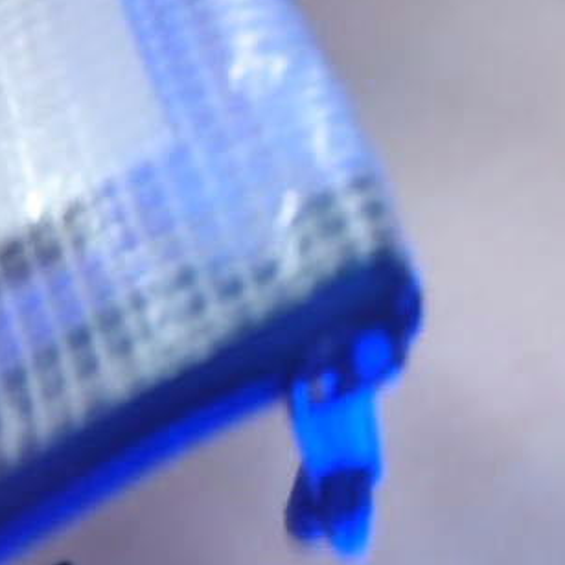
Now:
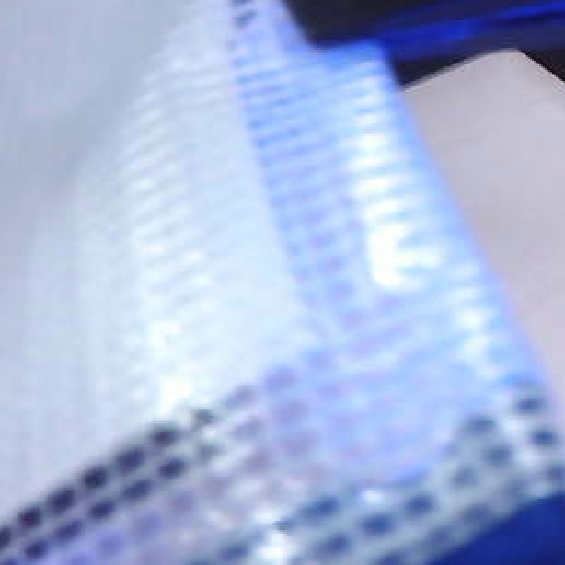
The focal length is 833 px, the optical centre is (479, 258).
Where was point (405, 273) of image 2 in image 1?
moved
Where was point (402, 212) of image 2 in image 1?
moved
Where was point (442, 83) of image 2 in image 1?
out of view
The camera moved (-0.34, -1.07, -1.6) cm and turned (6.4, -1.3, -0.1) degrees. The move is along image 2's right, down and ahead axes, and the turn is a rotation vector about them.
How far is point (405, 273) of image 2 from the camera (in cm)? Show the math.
Same point in image 1: it moved, so can't triangulate
Depth ~ 7.8 cm
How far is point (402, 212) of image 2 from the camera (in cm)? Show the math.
Same point in image 1: it moved, so can't triangulate
Depth ~ 8.1 cm
